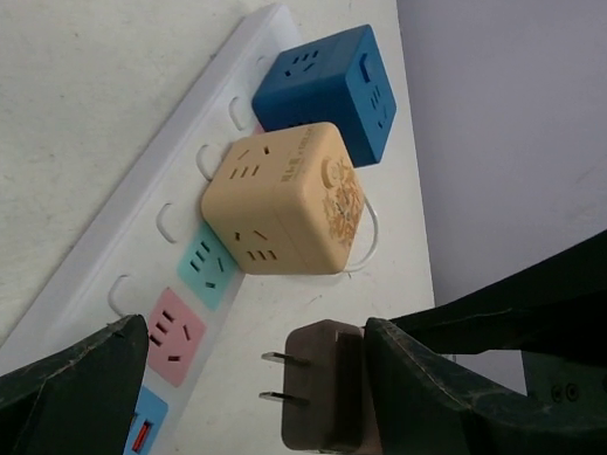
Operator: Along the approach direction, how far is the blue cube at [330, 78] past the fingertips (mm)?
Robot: 146 millimeters
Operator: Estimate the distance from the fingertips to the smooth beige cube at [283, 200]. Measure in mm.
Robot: 67 millimeters
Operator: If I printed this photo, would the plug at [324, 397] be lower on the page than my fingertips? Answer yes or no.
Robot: Yes
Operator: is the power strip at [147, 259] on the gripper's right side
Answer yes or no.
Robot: No
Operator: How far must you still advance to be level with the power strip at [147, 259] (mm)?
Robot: 48 millimeters
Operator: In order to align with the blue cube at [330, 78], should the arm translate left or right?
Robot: Right
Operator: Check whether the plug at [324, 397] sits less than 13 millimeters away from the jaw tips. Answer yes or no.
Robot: No
